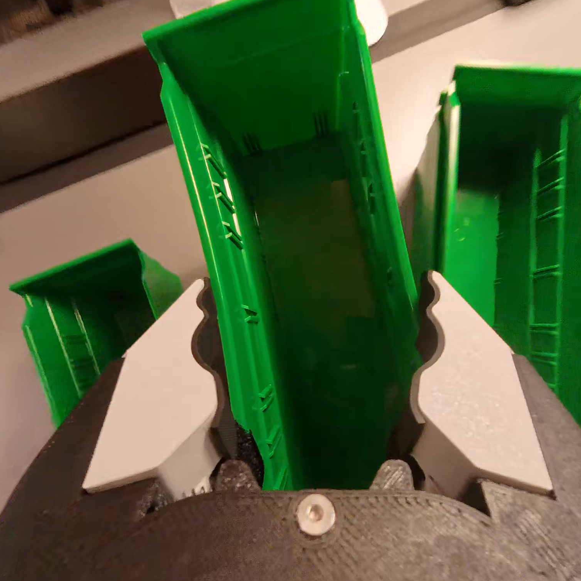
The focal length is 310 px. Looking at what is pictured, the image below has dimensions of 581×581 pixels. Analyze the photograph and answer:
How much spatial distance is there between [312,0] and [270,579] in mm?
209

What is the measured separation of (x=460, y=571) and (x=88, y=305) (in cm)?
36.3

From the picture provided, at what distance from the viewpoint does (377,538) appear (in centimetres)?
4.5

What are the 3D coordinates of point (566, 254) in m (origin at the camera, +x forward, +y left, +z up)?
(0.223, -0.212, 0.027)

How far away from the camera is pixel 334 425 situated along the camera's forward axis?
21.0cm

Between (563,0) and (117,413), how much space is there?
1.926ft

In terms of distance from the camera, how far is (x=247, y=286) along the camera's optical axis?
179 millimetres

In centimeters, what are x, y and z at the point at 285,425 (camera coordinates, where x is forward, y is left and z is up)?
(18.1, 0.2, -8.0)

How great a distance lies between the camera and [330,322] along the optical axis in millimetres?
216

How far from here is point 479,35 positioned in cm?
36.2

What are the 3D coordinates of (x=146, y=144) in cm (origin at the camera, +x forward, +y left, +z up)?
(38.5, 16.4, 16.7)

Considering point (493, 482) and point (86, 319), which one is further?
point (86, 319)

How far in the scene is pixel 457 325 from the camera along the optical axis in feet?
0.30

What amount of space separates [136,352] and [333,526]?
69mm

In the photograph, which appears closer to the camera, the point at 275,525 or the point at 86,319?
the point at 275,525

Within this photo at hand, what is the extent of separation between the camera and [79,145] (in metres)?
0.39

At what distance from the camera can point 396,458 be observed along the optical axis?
187 mm

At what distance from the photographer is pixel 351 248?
8.49 inches

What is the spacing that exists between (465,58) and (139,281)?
1.455ft

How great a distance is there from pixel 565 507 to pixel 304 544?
0.05 metres
